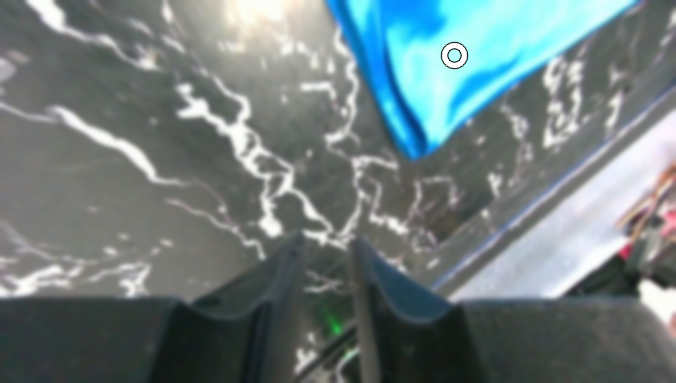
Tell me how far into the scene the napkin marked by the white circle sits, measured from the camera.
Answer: 19.7 centimeters
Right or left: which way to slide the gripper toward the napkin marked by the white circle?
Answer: right
